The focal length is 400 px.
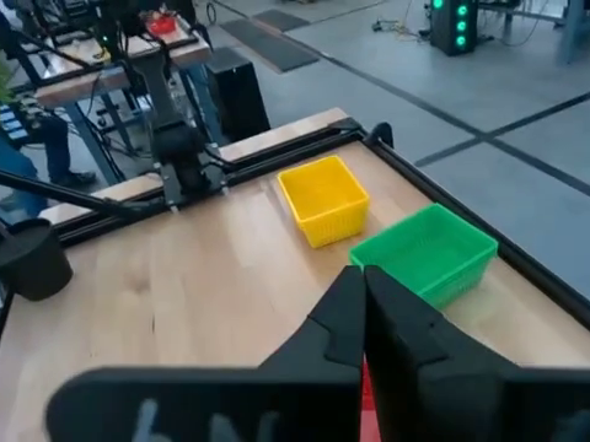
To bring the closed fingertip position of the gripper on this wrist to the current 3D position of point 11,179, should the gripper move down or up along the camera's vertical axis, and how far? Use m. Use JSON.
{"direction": "up", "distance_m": 0.089}

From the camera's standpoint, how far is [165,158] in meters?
0.78

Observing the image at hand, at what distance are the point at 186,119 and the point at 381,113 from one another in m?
2.46

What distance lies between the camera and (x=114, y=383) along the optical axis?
3.5cm

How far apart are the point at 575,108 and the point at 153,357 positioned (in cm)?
297.1

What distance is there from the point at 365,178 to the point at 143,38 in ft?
1.91

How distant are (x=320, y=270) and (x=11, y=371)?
0.46 metres

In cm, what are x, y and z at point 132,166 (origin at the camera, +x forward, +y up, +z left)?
(253.9, 34.2, 101.4)

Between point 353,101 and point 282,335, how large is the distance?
119.03 inches

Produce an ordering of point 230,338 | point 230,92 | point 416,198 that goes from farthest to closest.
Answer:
1. point 230,92
2. point 416,198
3. point 230,338

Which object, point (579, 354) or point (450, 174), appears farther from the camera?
point (450, 174)

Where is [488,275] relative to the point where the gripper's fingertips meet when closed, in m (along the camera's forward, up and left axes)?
(0.407, -0.055, -0.243)

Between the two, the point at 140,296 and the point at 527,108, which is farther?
the point at 527,108

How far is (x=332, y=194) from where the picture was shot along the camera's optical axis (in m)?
0.71

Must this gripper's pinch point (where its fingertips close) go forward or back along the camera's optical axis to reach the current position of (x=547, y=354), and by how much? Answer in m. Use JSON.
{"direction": "forward", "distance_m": 0.305}

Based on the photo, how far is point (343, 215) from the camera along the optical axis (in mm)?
599

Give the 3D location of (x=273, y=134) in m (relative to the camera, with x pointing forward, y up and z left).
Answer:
(0.986, 0.214, 0.051)

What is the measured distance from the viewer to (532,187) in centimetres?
195.5

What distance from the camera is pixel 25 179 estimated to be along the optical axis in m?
0.71

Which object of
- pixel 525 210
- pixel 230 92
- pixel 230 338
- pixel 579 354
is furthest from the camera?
pixel 230 92

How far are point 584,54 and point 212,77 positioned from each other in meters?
3.01

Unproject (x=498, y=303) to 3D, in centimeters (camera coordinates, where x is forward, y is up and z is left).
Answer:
(47.8, -10.3, -25.4)

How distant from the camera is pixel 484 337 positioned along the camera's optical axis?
0.45m

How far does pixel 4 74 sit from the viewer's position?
552mm

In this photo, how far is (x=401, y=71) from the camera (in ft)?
11.85

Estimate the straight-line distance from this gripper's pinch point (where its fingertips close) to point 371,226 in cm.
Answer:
54.1
